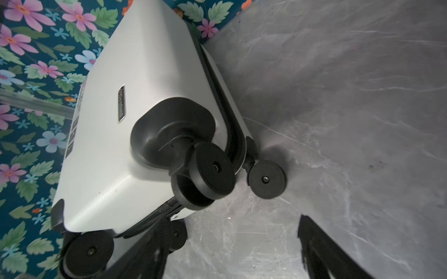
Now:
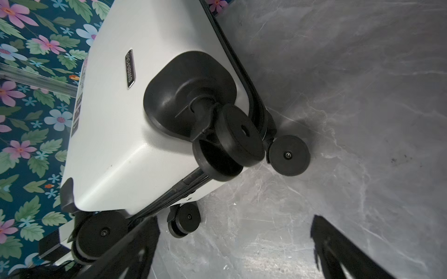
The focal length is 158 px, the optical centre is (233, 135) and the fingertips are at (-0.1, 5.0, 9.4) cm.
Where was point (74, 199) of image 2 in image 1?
[64, 220]
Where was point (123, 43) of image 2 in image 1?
[117, 78]
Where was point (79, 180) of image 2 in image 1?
[69, 202]
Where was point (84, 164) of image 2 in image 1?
[75, 189]
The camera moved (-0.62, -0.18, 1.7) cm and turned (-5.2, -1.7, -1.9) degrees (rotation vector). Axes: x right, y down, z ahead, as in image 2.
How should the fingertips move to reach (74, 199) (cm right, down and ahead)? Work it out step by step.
Same point in image 1: (64, 220)
Lens distortion: small
With the camera's turn undone = (64, 220) rotated by (5.2, 1.7, 1.9) degrees = (78, 195)
Disparity in x = 78 - 74 = 4 px, too small to triangulate
Estimated depth ≈ 20.4 cm
Right of the camera ≈ -20.8 cm
Down from the camera ≈ 7.9 cm
From the fingertips = (right, down, depth) - fingertips = (-20.8, 7.9, 20.4) - (-0.1, 5.0, 9.4) = (-20.7, 2.9, 11.0) cm
Is that point where the fingertips would close? no
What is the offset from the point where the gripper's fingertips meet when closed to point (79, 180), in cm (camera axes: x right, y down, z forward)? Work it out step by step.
Same point in image 1: (69, 202)
Lens distortion: small
With the camera's turn undone = (69, 202) rotated by (5.2, 1.7, 1.9) degrees = (82, 179)
Disparity in x = 82 - 79 = 3 px, too small to triangulate
Estimated depth ≈ 20.2 cm
Right of the camera ≈ -19.9 cm
Down from the camera ≈ 5.5 cm
From the fingertips = (right, down, depth) - fingertips = (-19.9, 5.5, 20.2) - (-0.1, 5.0, 9.4) = (-19.8, 0.5, 10.8) cm
Is that point where the fingertips would close? no
